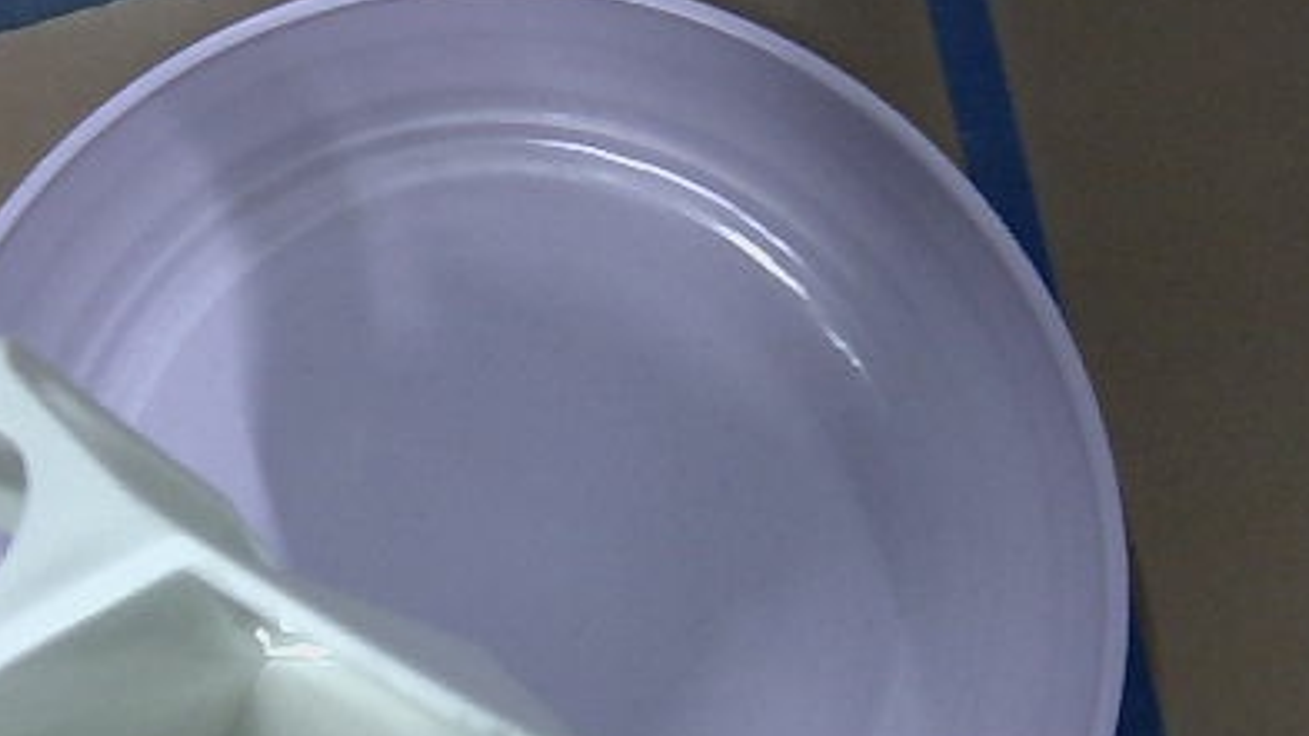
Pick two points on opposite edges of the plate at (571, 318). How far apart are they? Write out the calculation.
Physical span: about 11.1 cm
Edge pixels: (462, 637), (910, 127)
Span in pixels = sqrt((910 - 462)^2 + (637 - 127)^2) = 679 px
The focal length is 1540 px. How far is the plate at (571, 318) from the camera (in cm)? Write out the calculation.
Depth = focal length * physical span / span in pixels = 1540 * 11.1 / 679 = 25.2 cm
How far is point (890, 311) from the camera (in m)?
0.249
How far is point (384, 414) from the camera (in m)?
0.264
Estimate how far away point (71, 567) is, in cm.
13.7
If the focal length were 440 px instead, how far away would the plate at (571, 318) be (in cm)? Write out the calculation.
Depth = focal length * physical span / span in pixels = 440 * 11.1 / 679 = 7.2 cm
